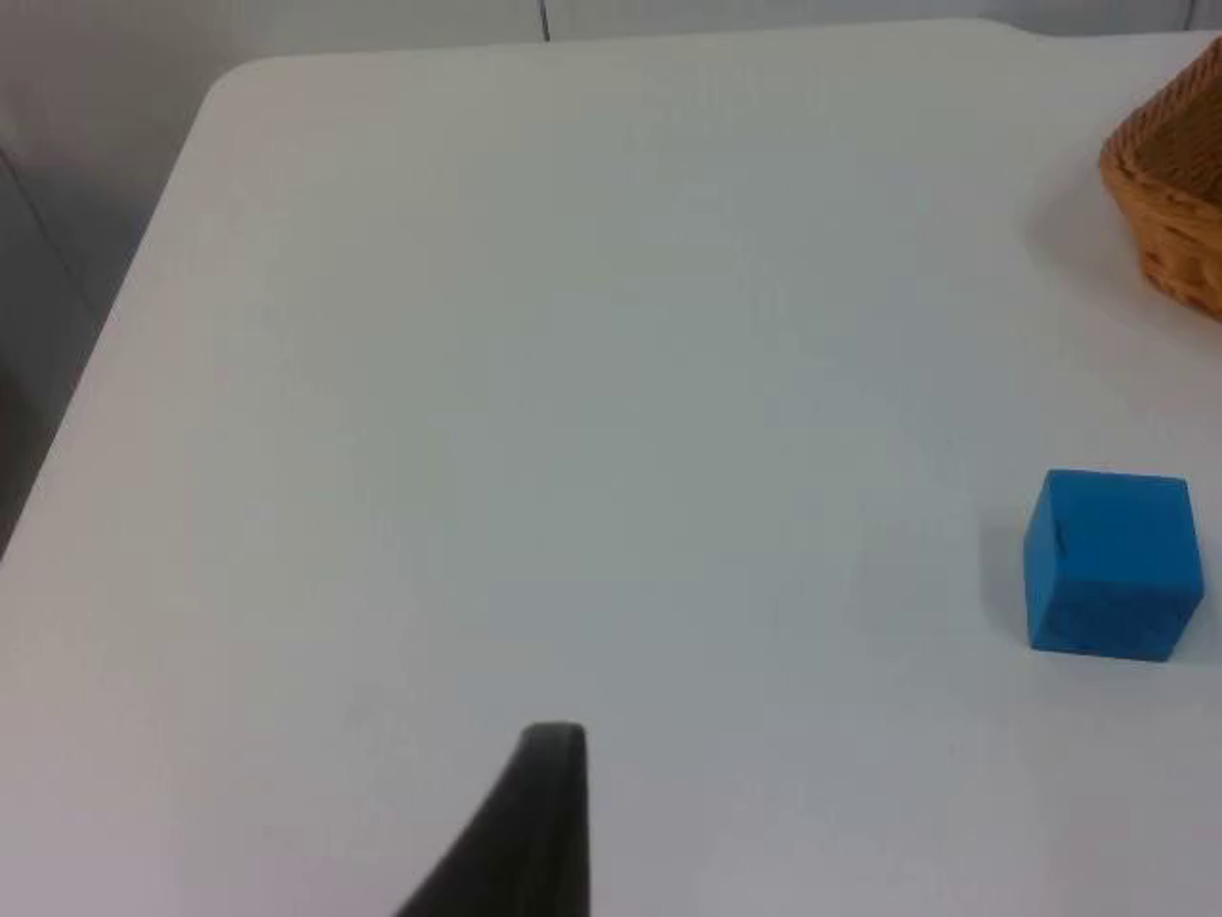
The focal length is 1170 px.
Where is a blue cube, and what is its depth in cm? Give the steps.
Location: (1110, 545)
Endpoints: (1106, 657), (1120, 474)
Span in the image = √((1120 − 1106)² + (657 − 474)²) = 184 px
Physical span ≈ 6.7 cm
Distance from the camera = focal length × physical span / span in the image = 1170 × 6.7 / 184 = 42.6 cm
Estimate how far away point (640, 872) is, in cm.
39.9
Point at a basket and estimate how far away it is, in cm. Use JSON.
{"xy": [1159, 163], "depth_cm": 54.8}
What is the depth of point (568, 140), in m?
0.675
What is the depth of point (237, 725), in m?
0.445
